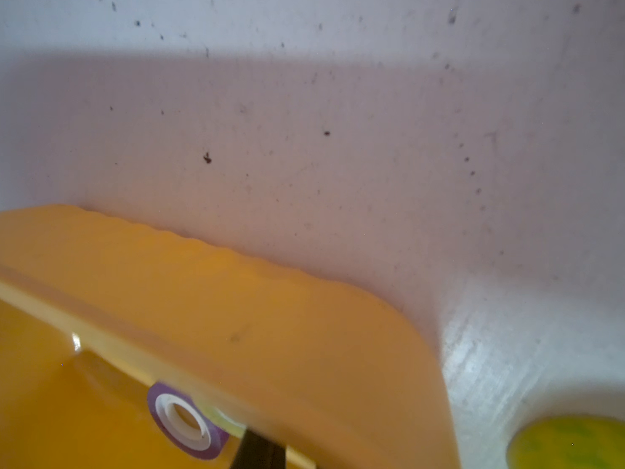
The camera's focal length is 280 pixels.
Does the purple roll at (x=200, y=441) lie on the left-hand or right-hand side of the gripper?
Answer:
left
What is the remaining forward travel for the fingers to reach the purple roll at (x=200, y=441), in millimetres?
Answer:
35 millimetres
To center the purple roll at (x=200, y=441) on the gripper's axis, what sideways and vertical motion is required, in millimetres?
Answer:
left: 65 millimetres, down: 90 millimetres
